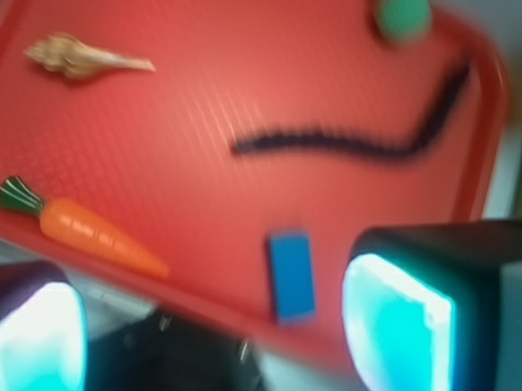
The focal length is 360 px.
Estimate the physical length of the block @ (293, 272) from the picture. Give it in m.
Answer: 0.067 m
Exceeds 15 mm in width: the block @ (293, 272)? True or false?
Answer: true
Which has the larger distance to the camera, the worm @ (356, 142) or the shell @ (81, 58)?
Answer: the worm
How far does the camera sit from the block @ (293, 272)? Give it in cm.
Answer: 26.4 cm
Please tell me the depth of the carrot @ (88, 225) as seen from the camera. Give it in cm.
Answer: 24.2 cm
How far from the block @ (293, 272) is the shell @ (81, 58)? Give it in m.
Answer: 0.213 m
